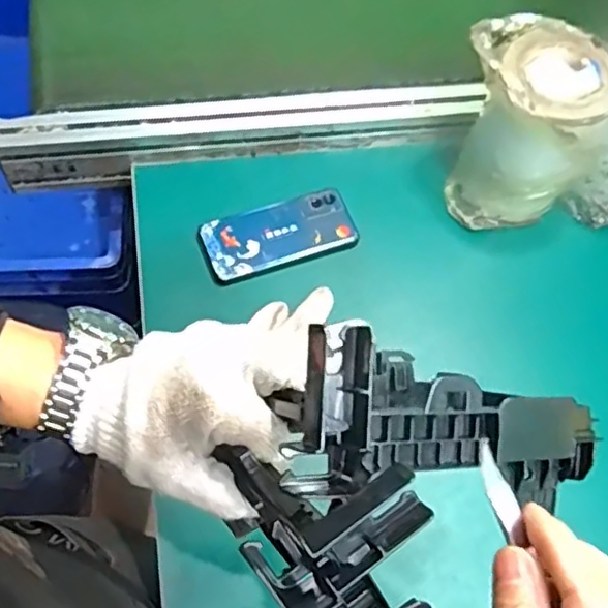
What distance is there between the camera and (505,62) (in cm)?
68.8

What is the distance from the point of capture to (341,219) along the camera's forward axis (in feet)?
2.54

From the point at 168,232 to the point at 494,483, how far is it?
60.7 cm

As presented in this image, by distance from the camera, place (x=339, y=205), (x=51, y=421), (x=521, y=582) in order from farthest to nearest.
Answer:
(x=339, y=205), (x=51, y=421), (x=521, y=582)

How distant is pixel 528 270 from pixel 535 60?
0.766 ft

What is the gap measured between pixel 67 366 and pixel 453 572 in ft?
0.75

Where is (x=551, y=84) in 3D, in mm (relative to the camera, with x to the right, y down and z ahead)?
(235, -205, 686)

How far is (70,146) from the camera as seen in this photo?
75.7 cm

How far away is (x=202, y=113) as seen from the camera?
0.78 m

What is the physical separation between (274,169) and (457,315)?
0.28 metres

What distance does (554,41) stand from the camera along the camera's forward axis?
70.9cm

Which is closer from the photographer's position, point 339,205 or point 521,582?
point 521,582

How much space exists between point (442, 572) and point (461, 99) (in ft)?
2.03

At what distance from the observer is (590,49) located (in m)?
0.70

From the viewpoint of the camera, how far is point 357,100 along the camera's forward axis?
805mm

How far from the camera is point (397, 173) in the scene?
2.698ft

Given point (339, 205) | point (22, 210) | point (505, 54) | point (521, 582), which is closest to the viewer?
point (521, 582)

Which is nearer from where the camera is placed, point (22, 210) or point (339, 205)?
point (339, 205)

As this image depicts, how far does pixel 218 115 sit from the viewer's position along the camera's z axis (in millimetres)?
786

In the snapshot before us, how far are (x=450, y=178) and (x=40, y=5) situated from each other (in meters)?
0.52

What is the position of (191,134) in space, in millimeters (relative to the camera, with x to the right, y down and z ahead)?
(-124, -182, 777)

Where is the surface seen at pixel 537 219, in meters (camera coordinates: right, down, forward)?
(0.265, -0.092, 0.797)
